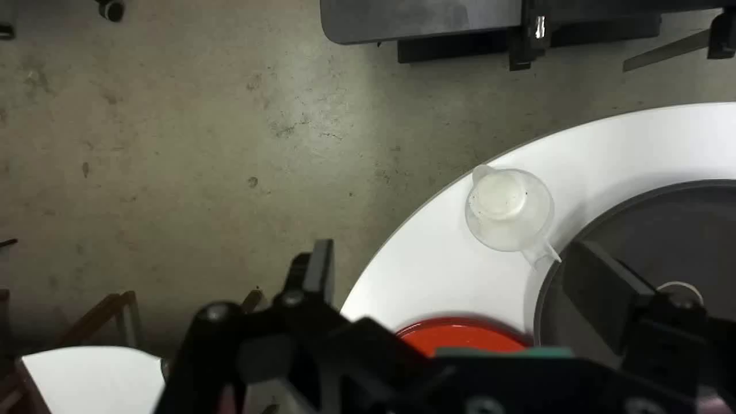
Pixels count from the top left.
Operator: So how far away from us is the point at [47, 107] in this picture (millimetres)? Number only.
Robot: 1509
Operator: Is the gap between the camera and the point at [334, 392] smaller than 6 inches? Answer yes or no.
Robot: Yes.
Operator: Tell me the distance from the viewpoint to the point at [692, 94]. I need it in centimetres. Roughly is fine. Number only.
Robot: 115
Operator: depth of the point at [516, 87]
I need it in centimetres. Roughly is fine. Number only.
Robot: 121
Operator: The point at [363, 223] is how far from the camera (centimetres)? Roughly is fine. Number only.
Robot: 138
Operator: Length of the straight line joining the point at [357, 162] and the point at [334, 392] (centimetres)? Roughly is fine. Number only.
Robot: 126
